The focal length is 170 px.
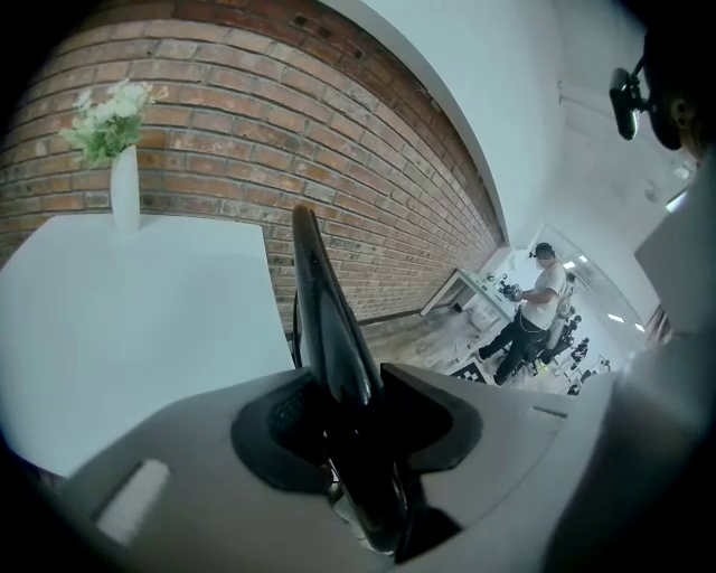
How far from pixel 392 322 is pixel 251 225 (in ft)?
5.014

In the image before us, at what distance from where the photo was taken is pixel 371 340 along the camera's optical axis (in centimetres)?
137.6

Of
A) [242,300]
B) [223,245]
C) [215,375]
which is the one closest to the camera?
[215,375]

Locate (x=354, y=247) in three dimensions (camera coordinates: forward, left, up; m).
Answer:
(0.799, 0.014, 0.164)

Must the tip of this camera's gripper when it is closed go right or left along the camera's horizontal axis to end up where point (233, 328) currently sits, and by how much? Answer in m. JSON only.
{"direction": "left", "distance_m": 0.215}

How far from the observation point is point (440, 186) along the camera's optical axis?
781 millimetres

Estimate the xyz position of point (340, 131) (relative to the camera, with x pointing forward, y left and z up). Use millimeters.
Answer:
(422, 51, 469)

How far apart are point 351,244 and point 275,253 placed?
34.1cm

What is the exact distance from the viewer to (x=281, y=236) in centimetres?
58.0

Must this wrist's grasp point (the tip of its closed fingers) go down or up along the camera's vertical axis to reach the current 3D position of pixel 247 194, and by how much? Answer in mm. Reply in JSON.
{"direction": "up", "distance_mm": 319}

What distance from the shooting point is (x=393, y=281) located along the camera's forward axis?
121.8cm

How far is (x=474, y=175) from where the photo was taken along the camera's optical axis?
84.0cm

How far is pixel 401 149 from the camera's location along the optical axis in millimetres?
551

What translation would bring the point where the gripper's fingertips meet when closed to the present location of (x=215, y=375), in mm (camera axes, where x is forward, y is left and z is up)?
(66, 204, -77)

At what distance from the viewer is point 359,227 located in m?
0.733

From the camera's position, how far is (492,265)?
93.78 inches

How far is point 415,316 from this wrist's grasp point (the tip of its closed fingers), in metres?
2.064

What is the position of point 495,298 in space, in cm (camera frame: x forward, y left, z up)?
(148.8, -145.3, -17.2)

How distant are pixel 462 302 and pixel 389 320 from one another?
189.6 centimetres

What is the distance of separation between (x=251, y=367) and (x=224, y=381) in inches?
1.73

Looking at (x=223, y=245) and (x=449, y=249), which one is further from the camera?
(x=449, y=249)

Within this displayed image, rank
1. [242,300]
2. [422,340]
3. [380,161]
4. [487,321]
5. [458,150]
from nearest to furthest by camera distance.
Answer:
[242,300] → [380,161] → [458,150] → [422,340] → [487,321]

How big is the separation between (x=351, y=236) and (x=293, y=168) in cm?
37.7

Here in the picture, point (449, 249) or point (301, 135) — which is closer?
point (301, 135)

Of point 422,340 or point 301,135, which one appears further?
point 422,340

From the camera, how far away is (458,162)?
2.349 ft

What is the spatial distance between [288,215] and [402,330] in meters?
1.518
